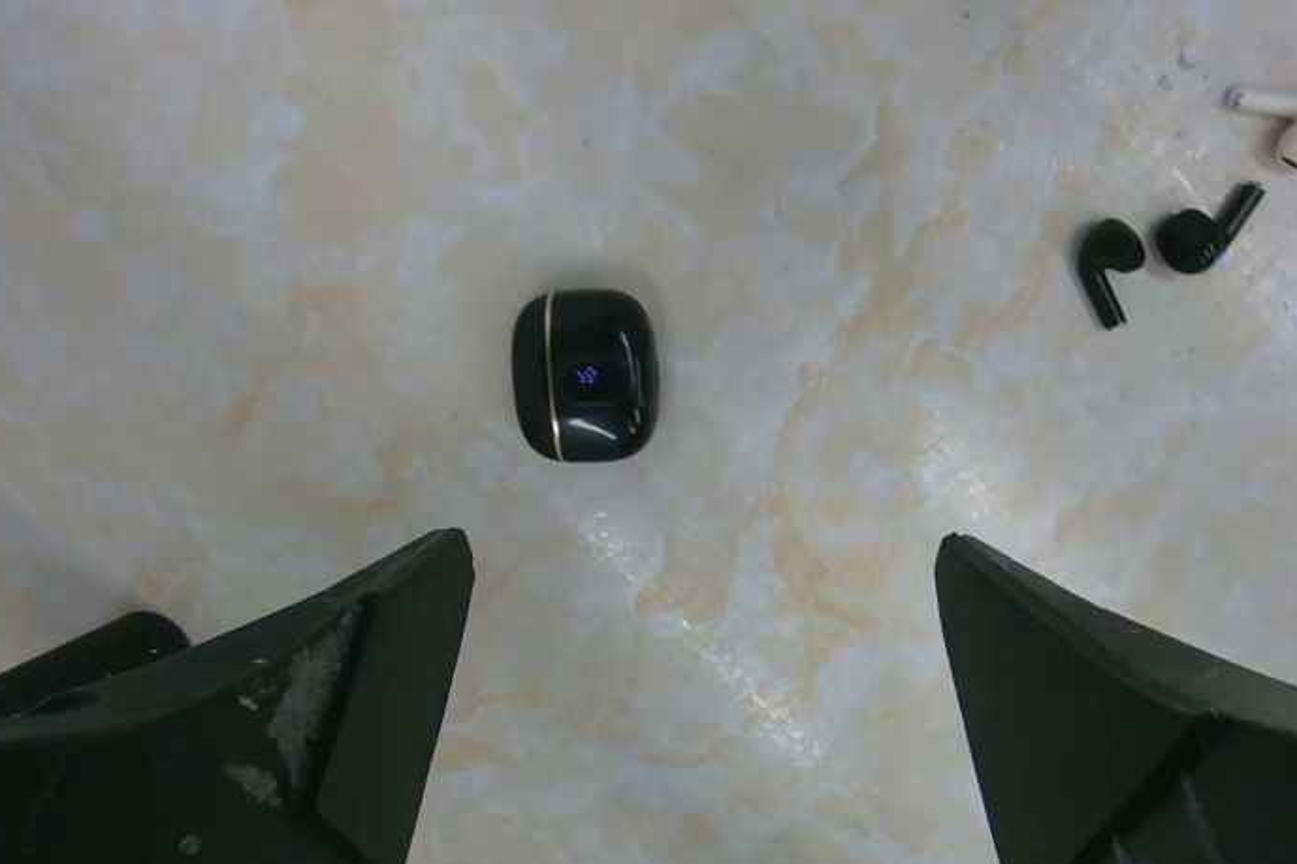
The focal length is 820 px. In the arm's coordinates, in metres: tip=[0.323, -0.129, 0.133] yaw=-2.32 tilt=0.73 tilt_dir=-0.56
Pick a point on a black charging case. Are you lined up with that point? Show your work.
Black charging case: pixel (586, 386)
Going straight down, the gripper lands at: (758, 457)
Gap right in the image ≈ -0.049 m
Gap up in the image ≈ 0.024 m
Image right, in the arm's axes = (cos(yaw), sin(yaw)) = (cos(-2.32), sin(-2.32)) = (-0.681, -0.732)
Image up, in the arm's axes = (-sin(yaw), cos(yaw)) = (0.732, -0.681)
Move = gap right × image right + gap up × image up = -0.049 × (-0.681, -0.732) + 0.024 × (0.732, -0.681) = (0.051, 0.020) m
Target = tip + move = (0.323, -0.129) + (0.051, 0.020) = (0.374, -0.109) m
Distance to move = √(0.051² + 0.020²) = 0.055 m
Lined up (within 0.02 m)? 0.055 ≥ 0.02, so no
